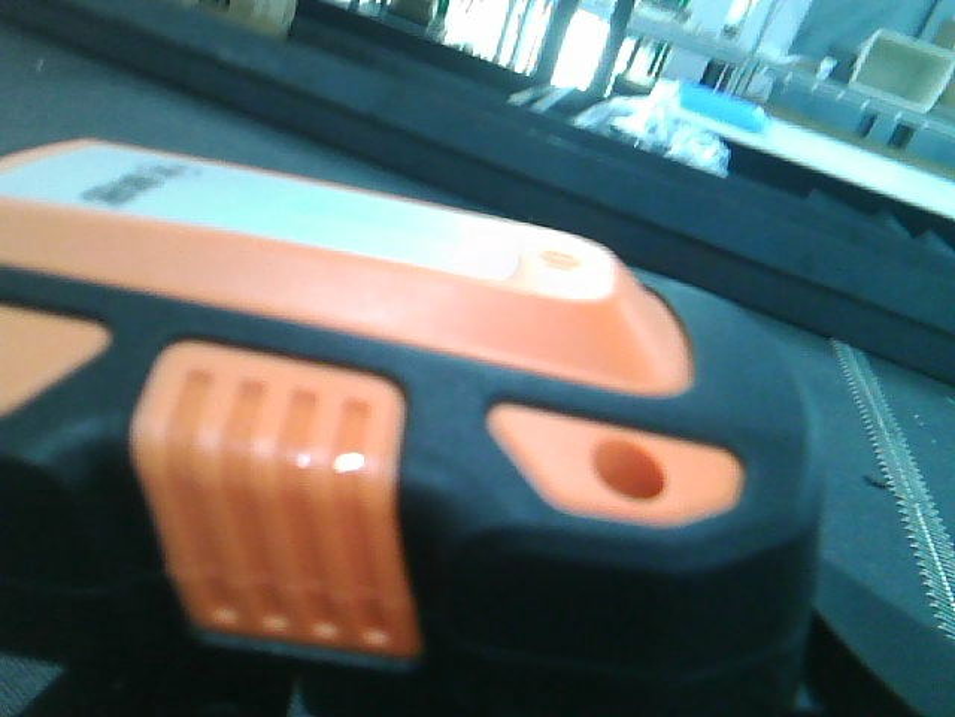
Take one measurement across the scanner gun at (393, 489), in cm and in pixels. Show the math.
Actual size ≈ 6.0 cm
Edges: (373, 674), (426, 204)
Size in the image = √((426 - 373)² + (674 - 204)²) = 473 px
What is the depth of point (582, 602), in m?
0.057
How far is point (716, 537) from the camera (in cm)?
6.5
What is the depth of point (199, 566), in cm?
6.2
